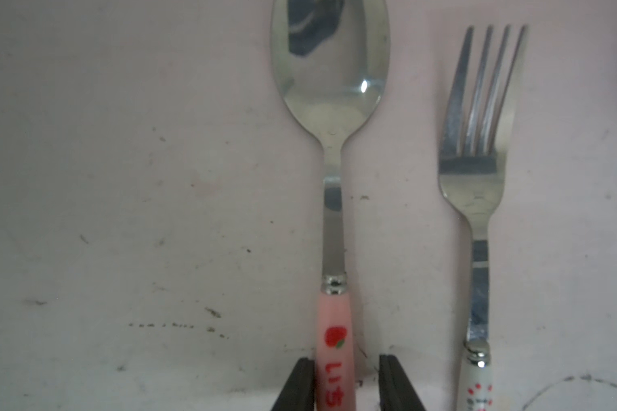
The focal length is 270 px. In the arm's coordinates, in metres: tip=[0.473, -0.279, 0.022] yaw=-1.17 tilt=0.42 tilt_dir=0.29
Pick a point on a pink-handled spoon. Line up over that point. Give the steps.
Pink-handled spoon: pixel (330, 66)
Where the gripper would land: (348, 372)
Error right in the picture ~ -0.006 m
Error up in the picture ~ 0.097 m
Picture right, in the arm's axes = (cos(yaw), sin(yaw)) = (cos(-1.17), sin(-1.17)) = (0.390, -0.921)
Picture up, in the arm's axes = (-sin(yaw), cos(yaw)) = (0.921, 0.390)
Move = error right * picture right + error up * picture up = -0.006 * (0.390, -0.921) + 0.097 * (0.921, 0.390) = (0.087, 0.043) m
New position = tip + move = (0.473, -0.279) + (0.087, 0.043) = (0.560, -0.236) m
Length of the move = sqrt(0.087**2 + 0.043**2) = 0.097 m
Lined up before the move (within 0.02 m)? 0.097 >= 0.02, so no
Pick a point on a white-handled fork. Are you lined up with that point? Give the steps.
White-handled fork: pixel (474, 183)
Where the gripper would land: (348, 372)
Error right in the picture ~ 0.044 m
Error up in the picture ~ 0.062 m
Picture right, in the arm's axes = (cos(yaw), sin(yaw)) = (cos(-1.17), sin(-1.17)) = (0.390, -0.921)
Picture up, in the arm's axes = (-sin(yaw), cos(yaw)) = (0.921, 0.390)
Move = error right * picture right + error up * picture up = 0.044 * (0.390, -0.921) + 0.062 * (0.921, 0.390) = (0.074, -0.016) m
New position = tip + move = (0.473, -0.279) + (0.074, -0.016) = (0.547, -0.295) m
Length of the move = sqrt(0.074**2 + (-0.016)**2) = 0.076 m
Lined up (within 0.02 m)? 0.076 >= 0.02, so no
